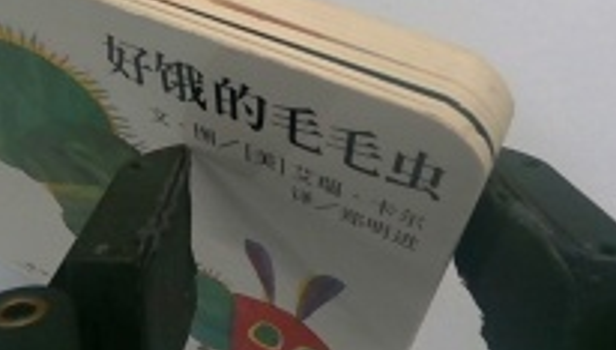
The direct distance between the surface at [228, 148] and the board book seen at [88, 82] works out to 23 mm.
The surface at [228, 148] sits 90 mm from the camera.
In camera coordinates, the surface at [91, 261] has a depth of 68 mm.
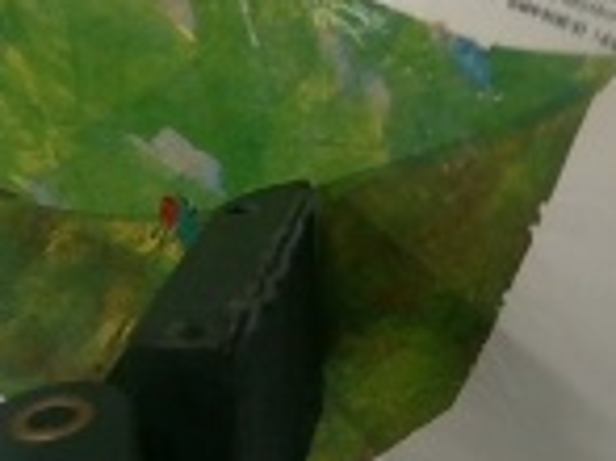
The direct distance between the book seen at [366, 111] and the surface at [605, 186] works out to 24 mm.
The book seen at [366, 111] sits 83 mm from the camera.
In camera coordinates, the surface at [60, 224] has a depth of 131 mm.
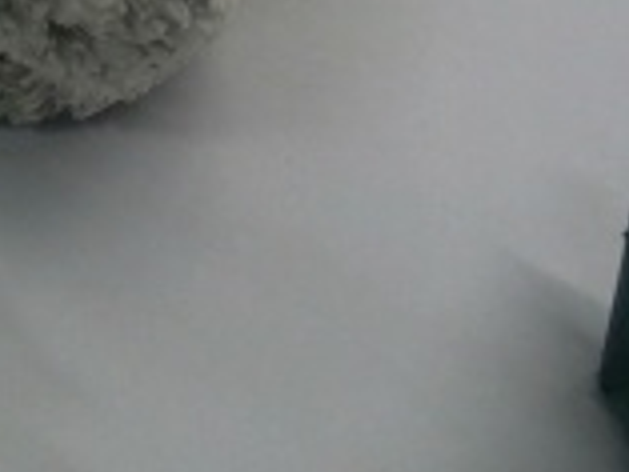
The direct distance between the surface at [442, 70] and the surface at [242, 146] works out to 31 mm.
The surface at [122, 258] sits 104 mm from the camera.
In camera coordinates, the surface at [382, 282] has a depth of 109 mm.
